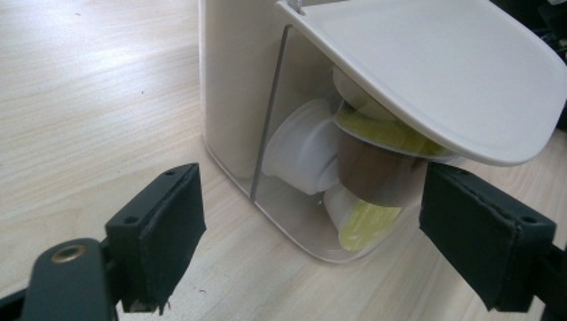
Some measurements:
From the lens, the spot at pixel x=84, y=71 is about 23.6 centimeters away.
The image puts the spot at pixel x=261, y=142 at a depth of 14.4 centimeters.
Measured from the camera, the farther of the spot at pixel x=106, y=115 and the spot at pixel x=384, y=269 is the spot at pixel x=106, y=115.
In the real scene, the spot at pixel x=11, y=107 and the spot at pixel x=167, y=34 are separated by 15.6 centimeters, point to point.
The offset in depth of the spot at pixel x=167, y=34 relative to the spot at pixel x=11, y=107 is 10.4 centimeters.
